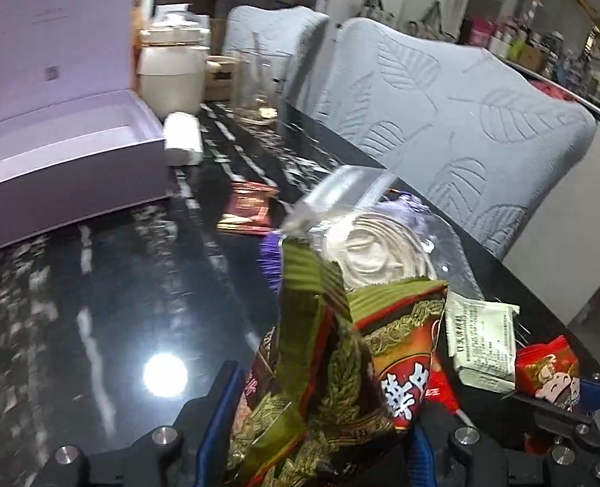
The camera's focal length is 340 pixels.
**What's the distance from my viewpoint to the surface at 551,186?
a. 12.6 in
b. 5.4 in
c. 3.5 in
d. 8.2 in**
a

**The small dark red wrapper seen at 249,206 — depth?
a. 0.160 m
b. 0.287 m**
b

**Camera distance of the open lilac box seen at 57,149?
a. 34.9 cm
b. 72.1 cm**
a

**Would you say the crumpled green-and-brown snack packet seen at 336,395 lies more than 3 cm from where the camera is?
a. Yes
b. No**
a

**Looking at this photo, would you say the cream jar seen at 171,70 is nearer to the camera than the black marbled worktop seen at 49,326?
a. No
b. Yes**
a

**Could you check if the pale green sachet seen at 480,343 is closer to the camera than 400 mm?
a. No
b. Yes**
b

